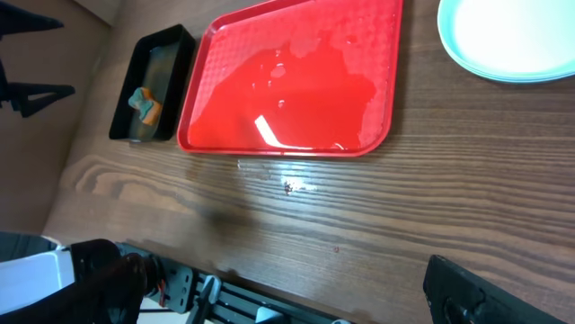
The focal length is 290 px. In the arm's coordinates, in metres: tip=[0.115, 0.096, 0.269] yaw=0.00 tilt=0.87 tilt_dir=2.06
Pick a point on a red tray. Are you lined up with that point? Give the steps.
Red tray: pixel (290, 94)
Spot straight below the gripper: (406, 258)
Gap right in the picture ~ -0.148 m
Gap up in the picture ~ 0.250 m
Picture right, in the arm's axes = (cos(yaw), sin(yaw)) = (cos(0.00), sin(0.00)) = (1.000, 0.000)
Picture up, in the arm's axes = (-sin(yaw), cos(yaw)) = (0.000, 1.000)
Move = gap right * picture right + gap up * picture up = -0.148 * (1.000, 0.000) + 0.250 * (0.000, 1.000) = (-0.148, 0.250) m
Target = tip + move = (0.115, 0.096) + (-0.148, 0.250) = (-0.033, 0.346) m
Length of the move = sqrt((-0.148)**2 + 0.250**2) = 0.291 m
Lined up (within 0.02 m)? 0.291 >= 0.02, so no
